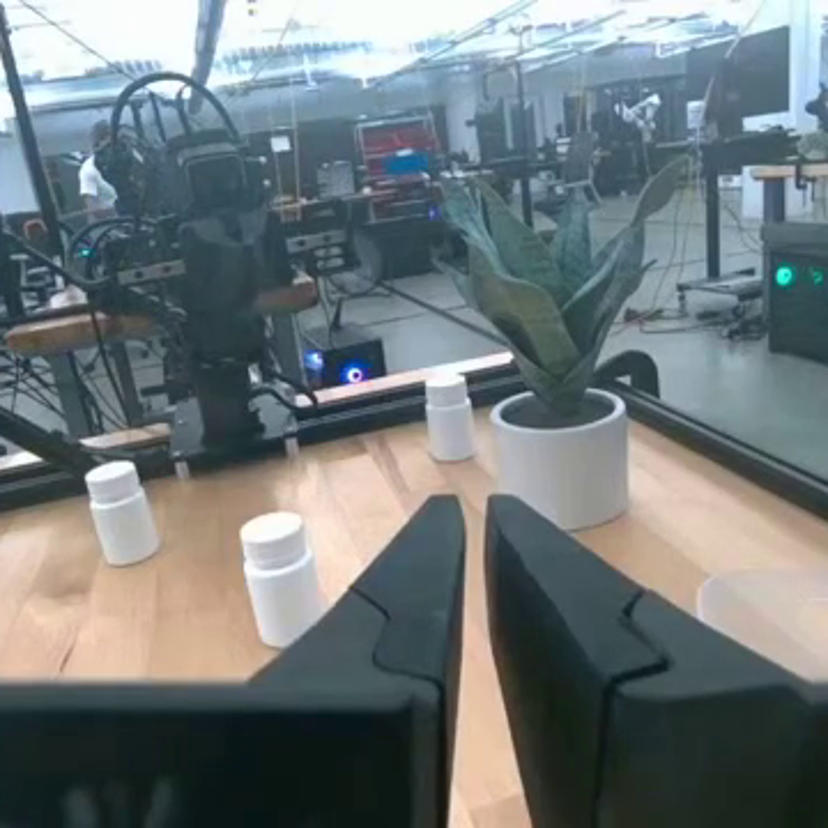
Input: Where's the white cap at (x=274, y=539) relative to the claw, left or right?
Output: left
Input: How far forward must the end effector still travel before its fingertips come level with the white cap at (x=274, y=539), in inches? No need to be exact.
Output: 10
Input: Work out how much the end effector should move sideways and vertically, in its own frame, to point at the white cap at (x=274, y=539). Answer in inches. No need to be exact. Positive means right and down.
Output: (-3, 6)
